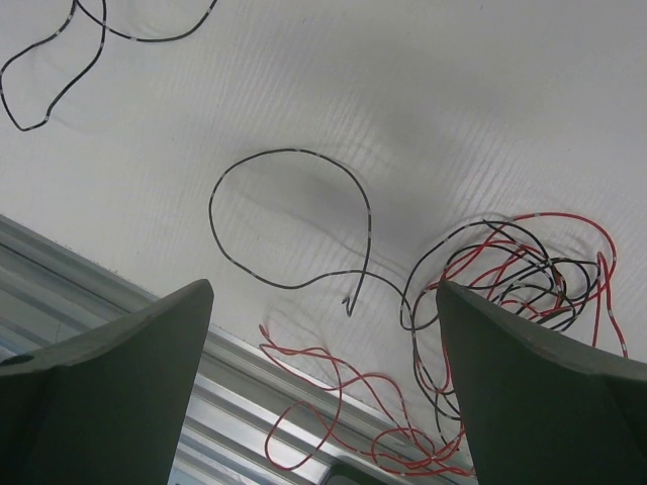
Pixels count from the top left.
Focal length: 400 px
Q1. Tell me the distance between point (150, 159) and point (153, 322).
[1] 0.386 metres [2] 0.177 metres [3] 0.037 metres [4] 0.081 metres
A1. 2

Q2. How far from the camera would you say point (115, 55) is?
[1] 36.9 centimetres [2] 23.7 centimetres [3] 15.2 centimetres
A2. 2

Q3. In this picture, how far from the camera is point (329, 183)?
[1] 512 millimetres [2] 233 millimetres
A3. 2

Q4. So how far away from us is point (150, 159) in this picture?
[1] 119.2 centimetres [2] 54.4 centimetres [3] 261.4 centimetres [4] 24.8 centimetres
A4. 4

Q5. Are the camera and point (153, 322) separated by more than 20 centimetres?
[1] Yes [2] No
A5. 2

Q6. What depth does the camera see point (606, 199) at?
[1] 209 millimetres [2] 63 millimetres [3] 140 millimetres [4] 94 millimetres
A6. 1

